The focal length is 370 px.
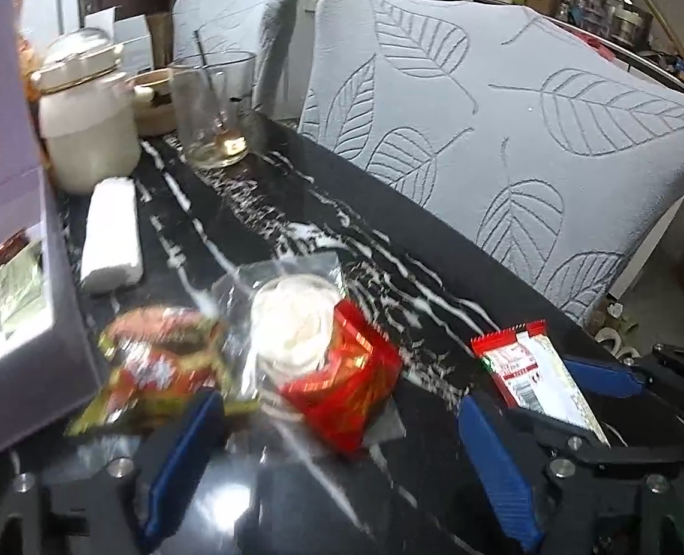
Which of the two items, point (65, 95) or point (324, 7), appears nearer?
point (65, 95)

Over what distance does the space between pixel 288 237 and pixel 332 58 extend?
26.4 cm

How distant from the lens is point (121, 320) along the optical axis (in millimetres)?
161

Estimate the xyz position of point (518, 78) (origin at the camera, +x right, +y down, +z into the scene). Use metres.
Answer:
(0.172, -0.197, 0.292)

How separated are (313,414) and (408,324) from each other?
0.101 meters

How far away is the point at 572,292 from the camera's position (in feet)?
0.906

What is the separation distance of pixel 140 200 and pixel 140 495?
304 mm

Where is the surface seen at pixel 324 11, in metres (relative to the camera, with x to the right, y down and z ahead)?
(-0.021, -0.324, 0.360)

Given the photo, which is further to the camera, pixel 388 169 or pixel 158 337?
pixel 388 169

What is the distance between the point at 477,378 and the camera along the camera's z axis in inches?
7.88

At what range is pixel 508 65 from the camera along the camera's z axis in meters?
0.297

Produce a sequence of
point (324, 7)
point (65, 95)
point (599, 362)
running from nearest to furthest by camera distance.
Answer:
point (599, 362) → point (65, 95) → point (324, 7)

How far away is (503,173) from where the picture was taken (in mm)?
312

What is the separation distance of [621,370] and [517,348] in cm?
6.9

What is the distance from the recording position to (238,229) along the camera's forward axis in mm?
278

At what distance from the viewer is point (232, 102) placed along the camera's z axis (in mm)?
304

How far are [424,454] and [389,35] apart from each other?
0.410 metres

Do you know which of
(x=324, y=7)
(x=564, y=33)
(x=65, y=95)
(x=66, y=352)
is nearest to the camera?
(x=66, y=352)

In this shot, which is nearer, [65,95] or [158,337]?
[158,337]

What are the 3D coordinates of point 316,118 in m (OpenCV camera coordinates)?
(-0.031, -0.203, 0.437)

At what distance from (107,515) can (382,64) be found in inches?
17.24

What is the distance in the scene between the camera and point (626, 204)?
0.747 feet

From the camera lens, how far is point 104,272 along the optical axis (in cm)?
21.0
